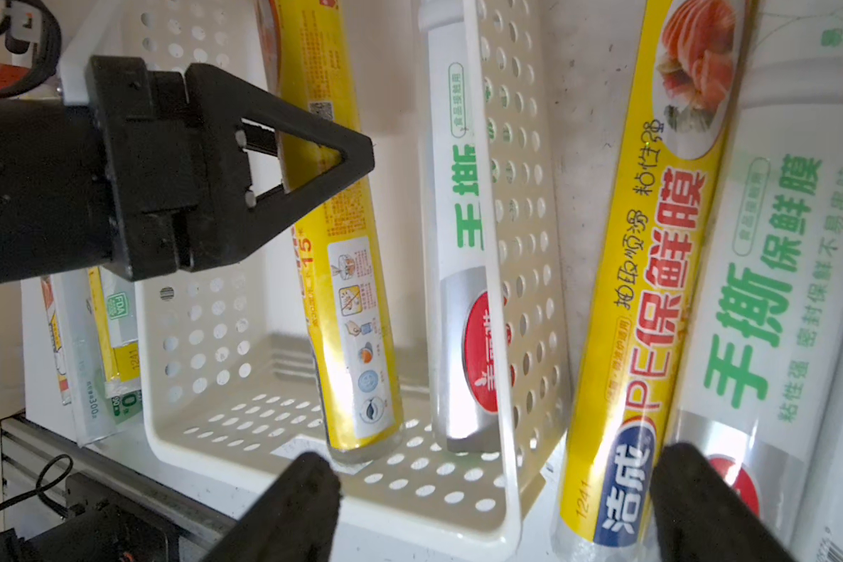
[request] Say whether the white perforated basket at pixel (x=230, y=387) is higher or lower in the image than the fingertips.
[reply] higher
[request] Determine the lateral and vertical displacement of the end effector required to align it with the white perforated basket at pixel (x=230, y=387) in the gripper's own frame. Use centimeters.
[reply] 17 left and 15 down
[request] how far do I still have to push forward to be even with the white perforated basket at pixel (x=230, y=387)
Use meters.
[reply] 0.17
